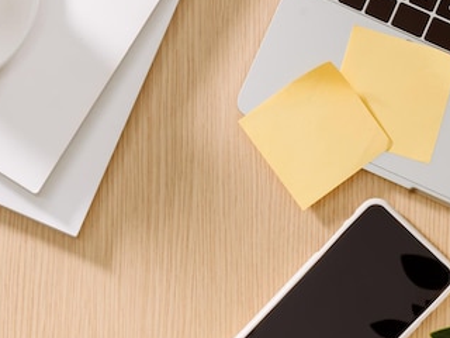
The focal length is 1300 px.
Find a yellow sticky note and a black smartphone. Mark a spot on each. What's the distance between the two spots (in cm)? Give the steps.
Yellow sticky note: at (315, 134), depth ≈ 89.9 cm
Black smartphone: at (335, 323), depth ≈ 89.6 cm
Offset in the image plane ≈ 13.0 cm
Depth offset = 89.9 − 89.6 = 0.3 cm
Straight-line distance = √(offset in the image plane² + depth offset²) = √(13.0² + 0.3²) = 13.0 cm
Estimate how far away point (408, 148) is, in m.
0.893
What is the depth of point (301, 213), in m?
0.907
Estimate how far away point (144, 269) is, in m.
0.906
